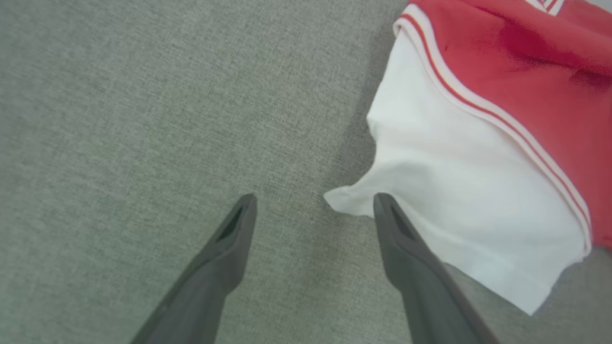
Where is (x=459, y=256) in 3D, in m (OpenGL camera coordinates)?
(0.078, -0.043, -0.140)

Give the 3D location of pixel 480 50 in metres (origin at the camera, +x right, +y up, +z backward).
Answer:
(0.096, 0.067, -0.158)

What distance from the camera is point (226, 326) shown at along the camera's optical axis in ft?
0.378

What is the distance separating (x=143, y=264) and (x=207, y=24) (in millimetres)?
113

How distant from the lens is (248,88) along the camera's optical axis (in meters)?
0.139

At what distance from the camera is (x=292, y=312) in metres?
0.122

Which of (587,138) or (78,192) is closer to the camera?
(78,192)

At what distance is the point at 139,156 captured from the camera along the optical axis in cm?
12.0

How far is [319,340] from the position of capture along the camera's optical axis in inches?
4.82

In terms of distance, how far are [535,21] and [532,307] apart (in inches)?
6.09

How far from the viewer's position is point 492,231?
0.137 m

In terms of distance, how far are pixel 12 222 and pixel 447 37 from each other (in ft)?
0.697

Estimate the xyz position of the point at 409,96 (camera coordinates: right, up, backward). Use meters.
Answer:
(0.050, 0.036, -0.140)

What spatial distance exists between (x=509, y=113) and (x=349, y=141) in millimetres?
93

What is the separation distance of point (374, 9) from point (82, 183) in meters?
0.175

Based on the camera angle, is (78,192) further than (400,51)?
No

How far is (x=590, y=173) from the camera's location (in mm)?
160

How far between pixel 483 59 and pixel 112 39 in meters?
0.186

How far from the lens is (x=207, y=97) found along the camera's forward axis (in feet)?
0.435

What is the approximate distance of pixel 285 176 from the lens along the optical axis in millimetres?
133
